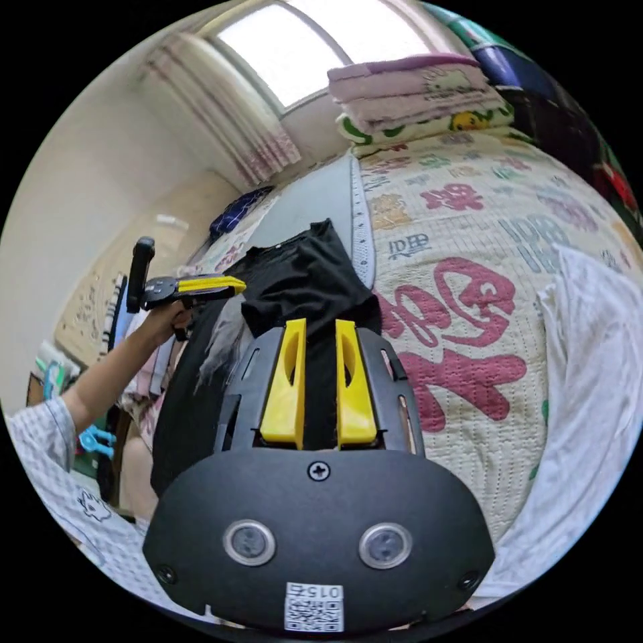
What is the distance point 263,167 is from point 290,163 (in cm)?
27.7

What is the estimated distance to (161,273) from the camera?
3.531ft

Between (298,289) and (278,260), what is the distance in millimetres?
173

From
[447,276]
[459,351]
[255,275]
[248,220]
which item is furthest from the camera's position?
[248,220]

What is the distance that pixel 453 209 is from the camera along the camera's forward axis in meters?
0.286

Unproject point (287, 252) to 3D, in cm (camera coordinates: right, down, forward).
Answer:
(-9.1, -18.6, 45.4)

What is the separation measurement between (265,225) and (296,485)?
88.1cm

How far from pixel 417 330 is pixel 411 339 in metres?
0.014

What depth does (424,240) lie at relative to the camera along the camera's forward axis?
11.17 inches

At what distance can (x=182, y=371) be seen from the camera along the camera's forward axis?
1.341 ft

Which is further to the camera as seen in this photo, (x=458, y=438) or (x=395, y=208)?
(x=395, y=208)

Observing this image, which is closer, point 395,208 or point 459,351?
point 459,351

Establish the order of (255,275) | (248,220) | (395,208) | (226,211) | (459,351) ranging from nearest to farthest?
(459,351) → (395,208) → (255,275) → (248,220) → (226,211)

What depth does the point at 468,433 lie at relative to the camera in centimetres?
13.7

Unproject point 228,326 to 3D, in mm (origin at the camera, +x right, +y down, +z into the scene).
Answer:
(-217, 2, 404)

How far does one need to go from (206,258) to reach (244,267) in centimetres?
75.1

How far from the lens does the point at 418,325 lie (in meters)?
0.223

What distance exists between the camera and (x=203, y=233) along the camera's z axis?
1359 millimetres

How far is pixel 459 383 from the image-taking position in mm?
165

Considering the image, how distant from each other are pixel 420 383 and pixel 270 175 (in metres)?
2.010

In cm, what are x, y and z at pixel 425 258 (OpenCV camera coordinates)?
(16.4, -10.7, 26.3)

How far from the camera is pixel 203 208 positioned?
1.358m

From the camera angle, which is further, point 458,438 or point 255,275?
point 255,275
